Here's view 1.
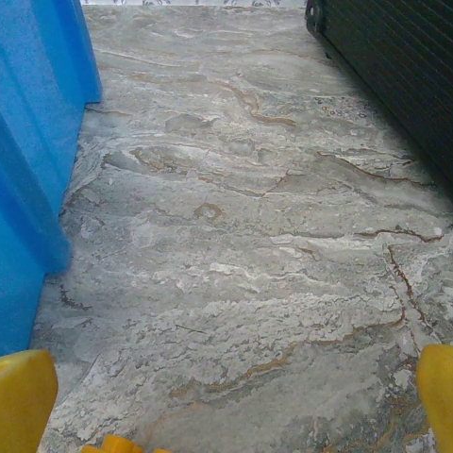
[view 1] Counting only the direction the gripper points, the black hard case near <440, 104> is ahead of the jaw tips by 0.126 m.
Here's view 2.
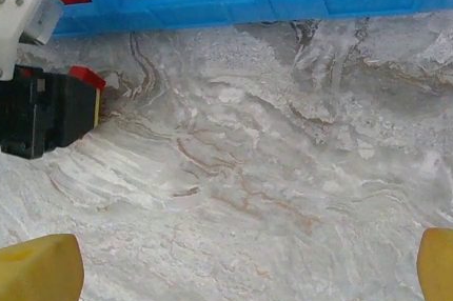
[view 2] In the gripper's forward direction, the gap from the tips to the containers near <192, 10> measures 0.289 m.
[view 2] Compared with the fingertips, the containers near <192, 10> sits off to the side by 0.046 m to the left.
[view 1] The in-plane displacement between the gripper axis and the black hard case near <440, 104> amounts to 0.106 m to the right and 0.049 m up.
